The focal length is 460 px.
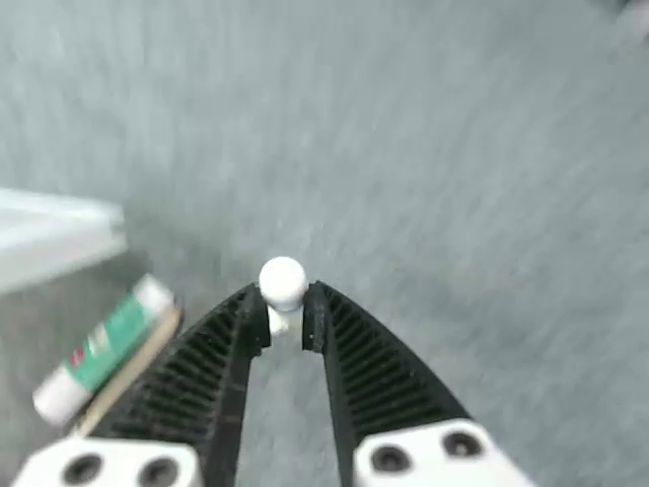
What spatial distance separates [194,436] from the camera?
0.264ft

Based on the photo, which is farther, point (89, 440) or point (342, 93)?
point (342, 93)

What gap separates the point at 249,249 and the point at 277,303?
0.139 m

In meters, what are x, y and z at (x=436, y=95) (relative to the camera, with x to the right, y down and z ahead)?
(0.074, -0.090, 0.293)

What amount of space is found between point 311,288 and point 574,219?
23.1cm

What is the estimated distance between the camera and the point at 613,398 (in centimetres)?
28.3

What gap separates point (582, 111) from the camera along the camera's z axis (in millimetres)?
306

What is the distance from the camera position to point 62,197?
25.4 cm

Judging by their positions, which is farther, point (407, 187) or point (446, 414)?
point (407, 187)

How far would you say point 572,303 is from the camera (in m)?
0.288

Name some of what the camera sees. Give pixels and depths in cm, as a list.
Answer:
- green-and-white glue stick [97, 350]: 23.1 cm

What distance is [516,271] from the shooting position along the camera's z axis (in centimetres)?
28.5

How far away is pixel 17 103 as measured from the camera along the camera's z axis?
25.7 cm

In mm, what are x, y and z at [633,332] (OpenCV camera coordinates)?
(197, 59, 291)

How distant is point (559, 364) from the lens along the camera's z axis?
28.1 centimetres

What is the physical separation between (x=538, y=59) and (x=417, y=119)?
0.096 meters

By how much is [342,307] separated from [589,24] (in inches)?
12.09
